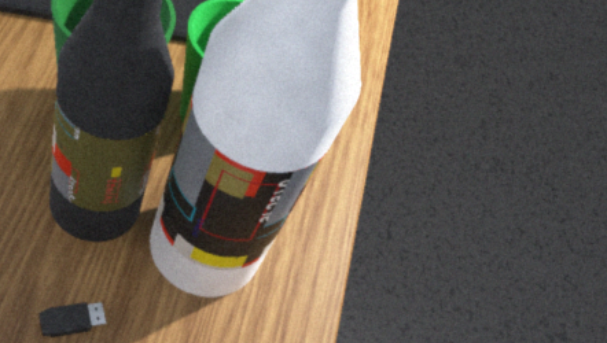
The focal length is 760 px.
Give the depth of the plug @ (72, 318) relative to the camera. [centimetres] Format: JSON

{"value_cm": 44.7}

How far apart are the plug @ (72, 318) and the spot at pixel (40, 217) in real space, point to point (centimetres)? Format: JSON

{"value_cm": 7.7}

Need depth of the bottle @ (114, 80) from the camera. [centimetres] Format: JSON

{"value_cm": 36.9}

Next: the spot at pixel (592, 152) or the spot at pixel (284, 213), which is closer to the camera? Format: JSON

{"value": "spot at pixel (284, 213)"}

